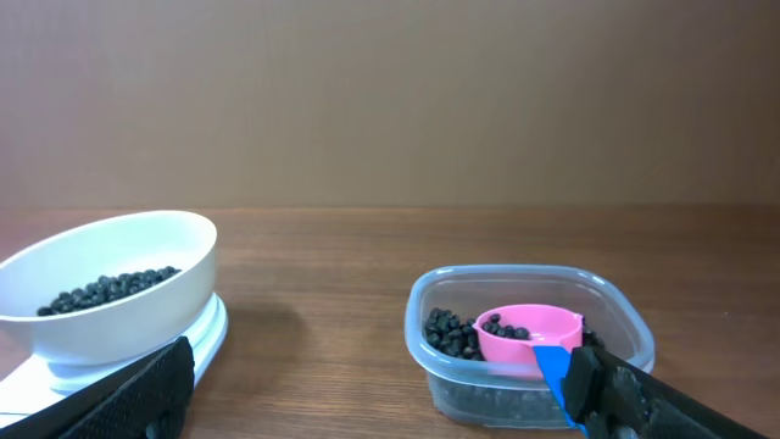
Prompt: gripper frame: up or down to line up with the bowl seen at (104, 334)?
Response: down

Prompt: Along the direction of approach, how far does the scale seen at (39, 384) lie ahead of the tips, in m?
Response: 0.148 metres

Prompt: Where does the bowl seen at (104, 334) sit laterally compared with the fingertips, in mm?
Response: left by 193 millimetres

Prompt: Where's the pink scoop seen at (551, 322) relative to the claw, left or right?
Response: right

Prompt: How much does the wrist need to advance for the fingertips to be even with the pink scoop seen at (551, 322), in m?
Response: 0.177 metres

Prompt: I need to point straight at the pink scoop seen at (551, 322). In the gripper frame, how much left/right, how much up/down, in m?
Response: right by 0.129 metres and down by 0.131 metres

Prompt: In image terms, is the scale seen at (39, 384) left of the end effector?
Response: yep

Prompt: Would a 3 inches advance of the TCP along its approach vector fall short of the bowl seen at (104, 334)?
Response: yep

